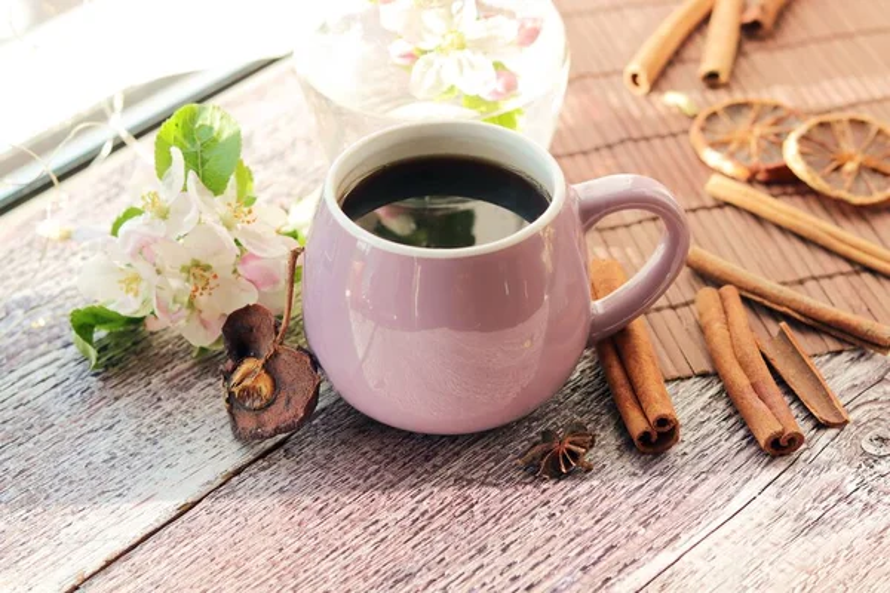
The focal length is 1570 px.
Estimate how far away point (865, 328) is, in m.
0.54
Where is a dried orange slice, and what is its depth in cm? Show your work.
Pixel: (745, 138)
Edge pixels: (690, 137), (783, 140)
Apparent size = √((783 - 690)² + (140 - 137)²) = 93 px
True size ≈ 3.8 cm
Depth = focal length · true size / apparent size = 1570 · 3.8 / 93 = 64.2 cm
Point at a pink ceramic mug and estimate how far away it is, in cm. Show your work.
Pixel: (469, 294)
Edge pixels: (309, 338), (686, 226)
Apparent size = √((686 - 309)² + (338 - 226)²) = 393 px
True size ≈ 12.0 cm
Depth = focal length · true size / apparent size = 1570 · 12.0 / 393 = 47.9 cm
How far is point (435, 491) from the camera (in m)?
0.50
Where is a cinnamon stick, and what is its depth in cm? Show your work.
Pixel: (634, 372)
Edge pixels: (600, 260), (659, 452)
Apparent size = √((659 - 600)² + (452 - 260)²) = 201 px
True size ≈ 6.7 cm
Depth = focal length · true size / apparent size = 1570 · 6.7 / 201 = 52.3 cm
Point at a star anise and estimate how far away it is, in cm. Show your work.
Pixel: (559, 452)
Edge pixels: (516, 464), (594, 439)
Apparent size = √((594 - 516)² + (464 - 439)²) = 82 px
True size ≈ 2.6 cm
Depth = focal length · true size / apparent size = 1570 · 2.6 / 82 = 49.8 cm
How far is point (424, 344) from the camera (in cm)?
46.8
